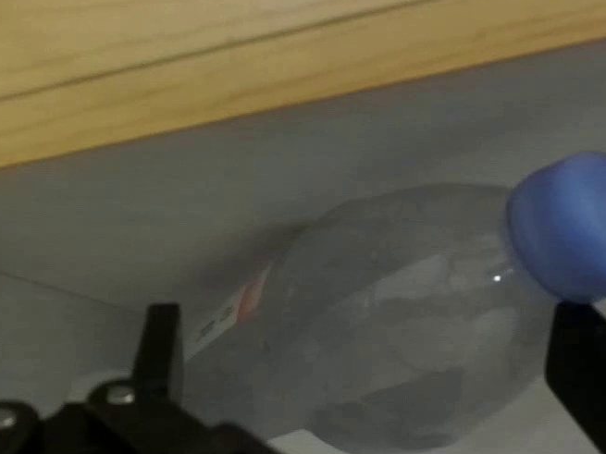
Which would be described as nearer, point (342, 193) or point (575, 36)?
point (575, 36)

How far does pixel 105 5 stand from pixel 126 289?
178mm

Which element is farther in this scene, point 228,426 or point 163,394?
point 163,394

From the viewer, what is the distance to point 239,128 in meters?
0.15

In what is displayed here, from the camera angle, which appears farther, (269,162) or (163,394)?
(269,162)

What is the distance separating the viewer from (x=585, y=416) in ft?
0.49

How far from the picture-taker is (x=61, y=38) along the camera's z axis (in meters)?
0.15

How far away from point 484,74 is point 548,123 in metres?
0.04

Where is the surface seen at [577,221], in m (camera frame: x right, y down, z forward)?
(0.056, -0.001, 0.146)

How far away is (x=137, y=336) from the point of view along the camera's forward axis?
37.0 centimetres

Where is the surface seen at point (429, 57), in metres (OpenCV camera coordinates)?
(0.026, -0.035, 0.144)

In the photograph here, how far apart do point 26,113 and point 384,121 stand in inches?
3.22

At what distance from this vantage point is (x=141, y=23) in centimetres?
15.2

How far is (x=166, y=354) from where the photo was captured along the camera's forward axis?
129 mm

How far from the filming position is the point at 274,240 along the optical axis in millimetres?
260

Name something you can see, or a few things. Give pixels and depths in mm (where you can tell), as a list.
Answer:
- clear plastic bottle [387, 328]
- blue cap [589, 226]: 145 mm

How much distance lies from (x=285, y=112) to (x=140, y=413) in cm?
7.1

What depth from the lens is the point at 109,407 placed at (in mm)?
108
